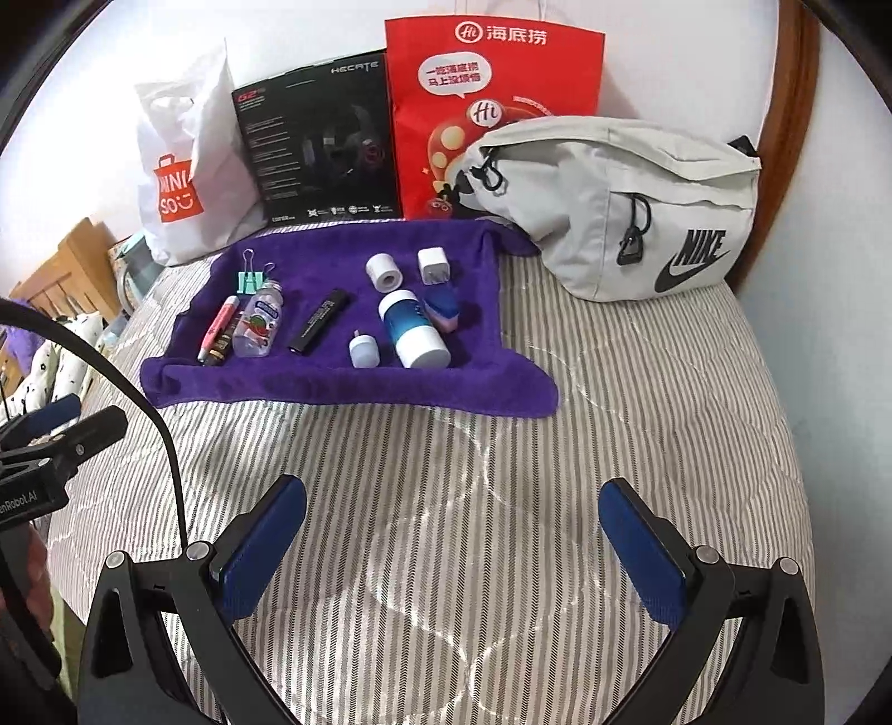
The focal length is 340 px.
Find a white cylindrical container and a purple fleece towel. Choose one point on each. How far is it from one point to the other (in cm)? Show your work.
White cylindrical container: at (419, 346), depth ≈ 25.2 cm
Purple fleece towel: at (488, 378), depth ≈ 23.7 cm
Gap across the image ≈ 5.5 cm
Depth gap = 25.2 - 23.7 = 1.5 cm
Total distance = sqrt(gap across the image^2 + depth gap^2) = sqrt(5.5^2 + 1.5^2) = 5.7 cm
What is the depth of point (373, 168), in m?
0.362
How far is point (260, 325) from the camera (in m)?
0.282
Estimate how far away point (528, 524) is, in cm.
21.4
